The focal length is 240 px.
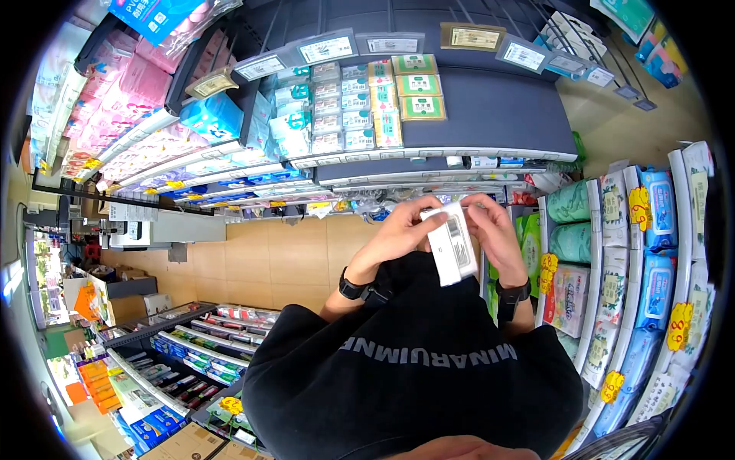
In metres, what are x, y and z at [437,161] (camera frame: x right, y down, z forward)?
(0.251, -0.228, 0.751)

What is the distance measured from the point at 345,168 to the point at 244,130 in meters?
0.418

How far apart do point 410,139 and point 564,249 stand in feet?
2.253

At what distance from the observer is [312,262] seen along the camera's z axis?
1.750m

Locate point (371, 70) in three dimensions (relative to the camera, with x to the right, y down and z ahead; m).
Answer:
(0.024, -0.432, 0.542)

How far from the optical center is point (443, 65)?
1.716 ft

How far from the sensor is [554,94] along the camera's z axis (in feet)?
1.599

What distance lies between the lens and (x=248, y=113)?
1.454 feet

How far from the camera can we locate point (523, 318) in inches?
13.79

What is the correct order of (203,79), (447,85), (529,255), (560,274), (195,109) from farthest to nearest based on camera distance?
(529,255) > (560,274) > (447,85) > (195,109) > (203,79)

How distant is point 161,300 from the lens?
1.755 metres

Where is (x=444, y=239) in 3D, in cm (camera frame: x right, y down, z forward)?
(12.5, 1.5, 34.7)

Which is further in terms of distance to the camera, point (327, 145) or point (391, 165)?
point (391, 165)

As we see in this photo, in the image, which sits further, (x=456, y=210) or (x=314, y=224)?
(x=314, y=224)

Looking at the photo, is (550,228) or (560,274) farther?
(550,228)

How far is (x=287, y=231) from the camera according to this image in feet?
5.612

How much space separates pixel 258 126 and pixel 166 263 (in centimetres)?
241.9

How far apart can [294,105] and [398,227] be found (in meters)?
0.458

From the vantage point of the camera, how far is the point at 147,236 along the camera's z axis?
101.8 cm

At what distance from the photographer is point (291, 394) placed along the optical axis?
0.203m

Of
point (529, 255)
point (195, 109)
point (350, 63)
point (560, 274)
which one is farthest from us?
point (529, 255)

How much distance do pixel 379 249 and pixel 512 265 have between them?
0.734 ft

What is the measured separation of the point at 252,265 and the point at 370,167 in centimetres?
141.5
